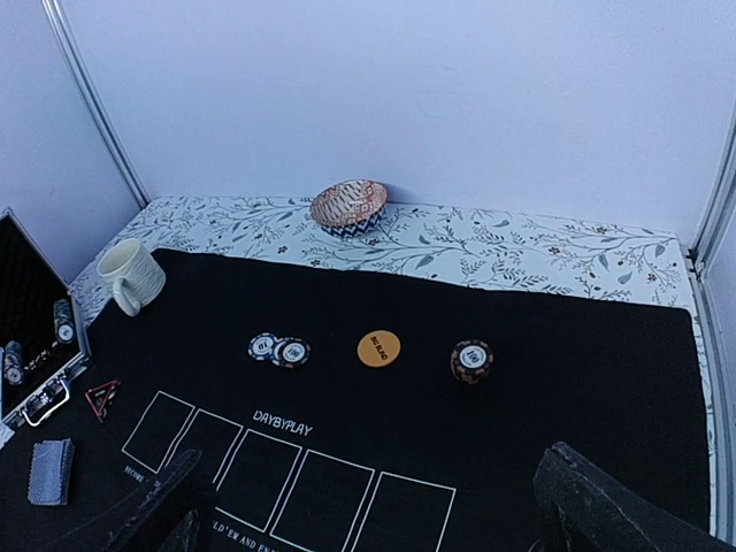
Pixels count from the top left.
Operator: How much distance separates the camera from pixel (515, 21)? Answer in centimeters. A rough figure will do.
Robot: About 38 cm
Operator: How much distance separates the camera from pixel (373, 18)? Answer in centimeters. A rough figure will do.
Robot: About 44 cm
Operator: How much distance separates the camera from pixel (435, 290)? Answer in centimeters. A rough figure will do.
Robot: About 48 cm
Operator: How much distance separates the camera from pixel (197, 239)? Answer in centimeters. A rough figure will do.
Robot: About 69 cm
Operator: How much distance separates the camera from pixel (560, 148)? Answer in centimeters. A rough figure will do.
Robot: About 47 cm
